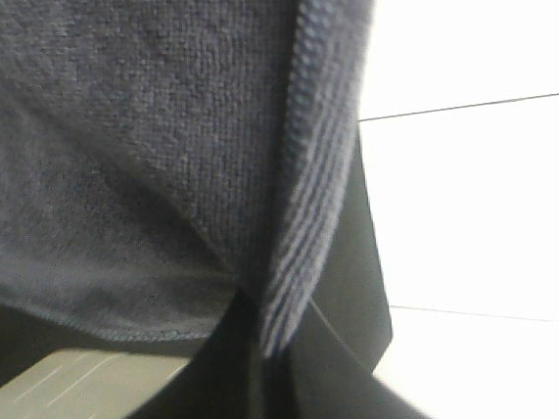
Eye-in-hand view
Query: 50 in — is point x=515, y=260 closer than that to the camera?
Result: yes
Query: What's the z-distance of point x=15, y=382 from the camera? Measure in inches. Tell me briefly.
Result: 13.9 in from the camera.
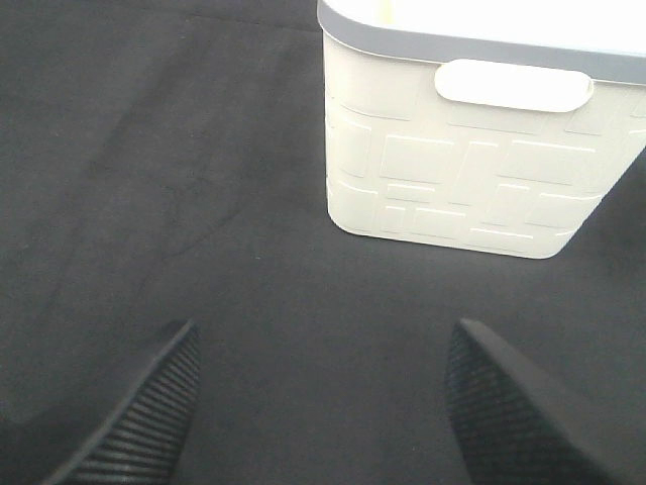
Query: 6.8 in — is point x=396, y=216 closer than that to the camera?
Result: no
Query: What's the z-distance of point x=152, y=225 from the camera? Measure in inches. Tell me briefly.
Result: 18.1 in from the camera.
